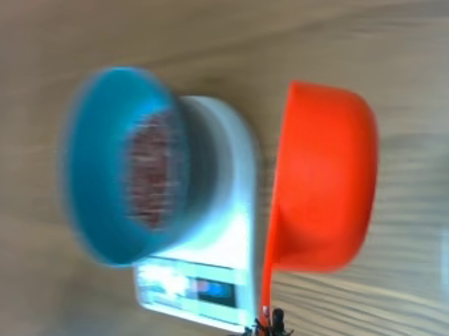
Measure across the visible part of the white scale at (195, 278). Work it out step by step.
True size ~ 20.6 cm
Edges: (187, 319), (242, 119)
Size in pixels = sqrt((242 - 187)**2 + (319 - 119)**2) = 207 px
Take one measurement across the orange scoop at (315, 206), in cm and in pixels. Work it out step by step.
True size ~ 2.9 cm
Edges: (272, 201), (370, 214)
Size in pixels = sqrt((370 - 272)**2 + (214 - 201)**2) = 99 px
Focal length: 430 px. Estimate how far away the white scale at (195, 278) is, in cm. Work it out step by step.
Distance from the camera = focal length * true size / size in pixels = 430 * 20.6 / 207 = 42.8 cm
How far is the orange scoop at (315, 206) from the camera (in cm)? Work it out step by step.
Distance from the camera = focal length * true size / size in pixels = 430 * 2.9 / 99 = 12.6 cm
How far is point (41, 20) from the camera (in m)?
0.64
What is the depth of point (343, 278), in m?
0.35
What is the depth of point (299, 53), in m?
0.37
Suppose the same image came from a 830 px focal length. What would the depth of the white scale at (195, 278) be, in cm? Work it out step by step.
Distance from the camera = focal length * true size / size in pixels = 830 * 20.6 / 207 = 82.6 cm
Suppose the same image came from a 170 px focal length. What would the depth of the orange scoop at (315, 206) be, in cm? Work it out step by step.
Distance from the camera = focal length * true size / size in pixels = 170 * 2.9 / 99 = 5.0 cm
